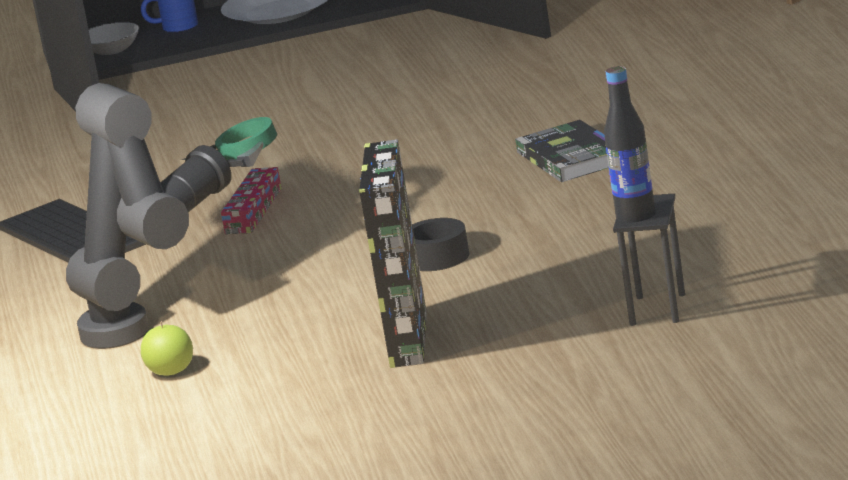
From the viewpoint of this photo, the book at pixel <566, 150> is 5.30 meters away.
Of point <74, 177> and point <86, 255>, the one in front from the camera's view is point <86, 255>.
The distance between the lens and point <377, 434> is 4.45 meters.
Between the book at pixel <566, 150> and the box at pixel <251, 200>, the distance is 0.54 meters.
